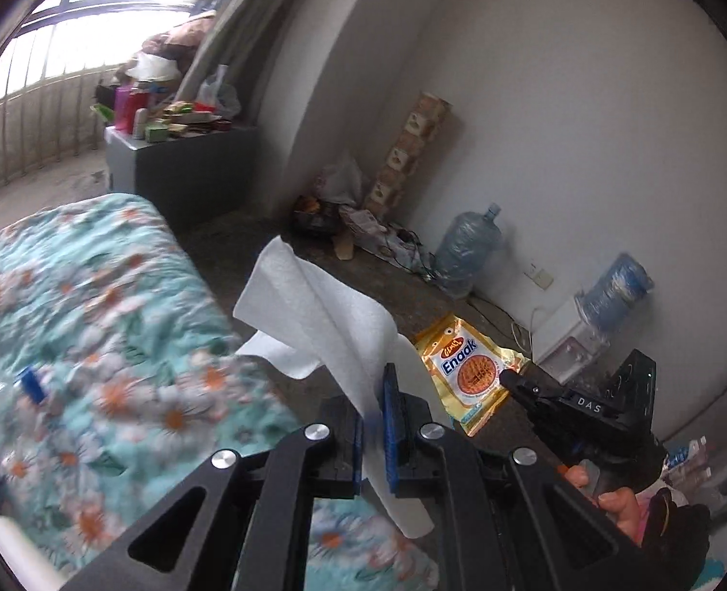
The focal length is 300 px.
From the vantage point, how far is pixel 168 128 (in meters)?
0.686

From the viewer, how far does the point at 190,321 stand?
248 millimetres

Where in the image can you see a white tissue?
[319, 307]

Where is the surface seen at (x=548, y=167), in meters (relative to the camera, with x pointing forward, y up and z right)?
(1.189, 0.658, 0.929)

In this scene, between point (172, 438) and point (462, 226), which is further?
point (462, 226)

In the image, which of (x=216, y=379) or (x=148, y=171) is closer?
(x=216, y=379)

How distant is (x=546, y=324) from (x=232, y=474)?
1.746 m

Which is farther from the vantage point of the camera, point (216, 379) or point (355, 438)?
point (216, 379)

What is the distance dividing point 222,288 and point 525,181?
146.1 centimetres

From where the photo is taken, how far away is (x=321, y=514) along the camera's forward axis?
187mm

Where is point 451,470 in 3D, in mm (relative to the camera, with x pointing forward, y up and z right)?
(62, -43, 21)

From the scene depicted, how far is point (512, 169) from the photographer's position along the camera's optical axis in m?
1.282

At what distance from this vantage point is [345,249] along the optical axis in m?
1.324

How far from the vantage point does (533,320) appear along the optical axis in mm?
1548

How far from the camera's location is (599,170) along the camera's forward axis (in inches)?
41.30

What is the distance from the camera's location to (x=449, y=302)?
4.666 ft

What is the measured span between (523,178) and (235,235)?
1.396m

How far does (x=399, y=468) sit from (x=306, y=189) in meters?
1.484
